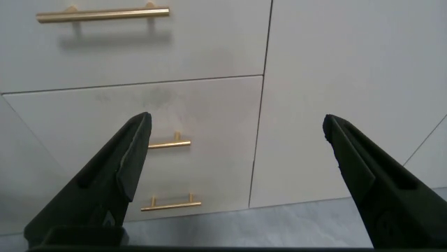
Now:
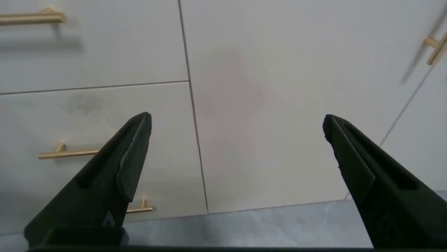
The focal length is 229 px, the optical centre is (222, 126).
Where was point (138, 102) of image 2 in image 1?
[210, 96]
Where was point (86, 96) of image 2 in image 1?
[162, 90]
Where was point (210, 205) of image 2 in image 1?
[252, 199]
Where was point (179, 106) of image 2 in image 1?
[247, 99]
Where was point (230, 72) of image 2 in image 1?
[303, 65]
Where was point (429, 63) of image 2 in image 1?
out of view
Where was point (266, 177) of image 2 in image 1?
[310, 171]
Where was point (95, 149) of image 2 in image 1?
[157, 144]
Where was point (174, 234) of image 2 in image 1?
[211, 230]
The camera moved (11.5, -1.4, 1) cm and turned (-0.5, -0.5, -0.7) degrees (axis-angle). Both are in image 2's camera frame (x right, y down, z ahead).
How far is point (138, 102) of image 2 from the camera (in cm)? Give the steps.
Match in image 1: (210, 96)
Lens distortion: small
Corrected for the turn = (210, 96) rotated by (0.5, 0.5, 0.7) degrees = (212, 94)
Parallax in x = 212 - 138 = 74 px
Pixels from centre = 212 - 222 = -10 px
Depth = (focal length * move right - pixels from centre * move ahead) / parallax = (229 * 11.5 - (-10) * 1) / 74 = (2633.5 - (-10)) / 74 = 2643.5 / 74 = 35.7 cm
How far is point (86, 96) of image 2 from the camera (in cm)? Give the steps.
Match in image 1: (162, 90)
Lens distortion: small
Corrected for the turn = (162, 90) rotated by (0.5, 0.5, 0.7) degrees = (165, 87)
Parallax in x = 165 - 86 = 79 px
Pixels from centre = 165 - 222 = -57 px
Depth = (focal length * move right - pixels from centre * move ahead) / parallax = (229 * 11.5 - (-57) * 1) / 79 = (2633.5 - (-57)) / 79 = 2690.5 / 79 = 34.1 cm
